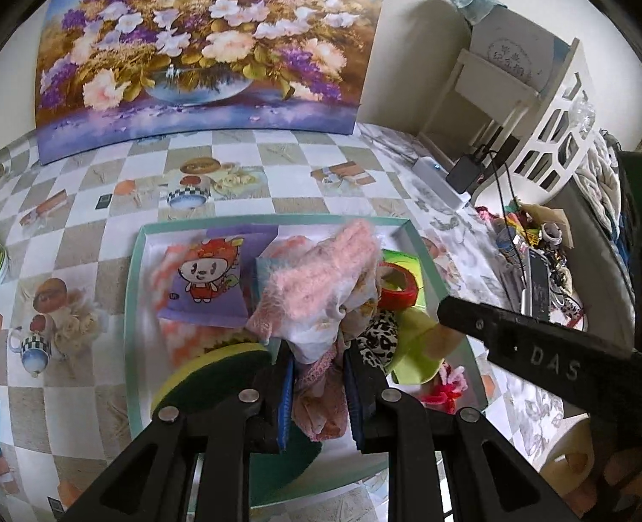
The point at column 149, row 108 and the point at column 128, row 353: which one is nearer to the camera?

the point at column 128, row 353

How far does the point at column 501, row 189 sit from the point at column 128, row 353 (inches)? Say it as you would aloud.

twenty-four inches

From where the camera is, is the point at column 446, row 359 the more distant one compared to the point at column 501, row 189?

no

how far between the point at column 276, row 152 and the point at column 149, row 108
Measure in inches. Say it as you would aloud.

nine inches

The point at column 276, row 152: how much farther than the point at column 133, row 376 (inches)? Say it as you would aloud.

nine inches

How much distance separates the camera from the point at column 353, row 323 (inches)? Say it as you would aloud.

four inches

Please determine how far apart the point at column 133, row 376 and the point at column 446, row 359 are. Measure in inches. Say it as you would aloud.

eleven inches

